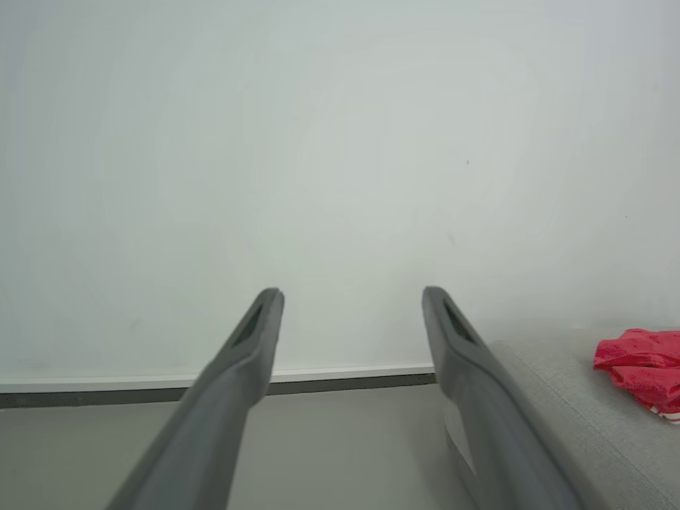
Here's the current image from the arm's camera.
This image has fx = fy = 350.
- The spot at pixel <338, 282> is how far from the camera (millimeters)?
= 736
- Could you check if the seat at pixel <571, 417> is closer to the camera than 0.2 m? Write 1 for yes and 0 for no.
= 0
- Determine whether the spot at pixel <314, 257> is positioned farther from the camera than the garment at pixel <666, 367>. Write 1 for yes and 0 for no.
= 1
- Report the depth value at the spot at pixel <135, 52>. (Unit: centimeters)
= 48.6
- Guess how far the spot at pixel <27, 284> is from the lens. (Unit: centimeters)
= 56.3
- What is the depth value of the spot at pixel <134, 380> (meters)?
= 0.685
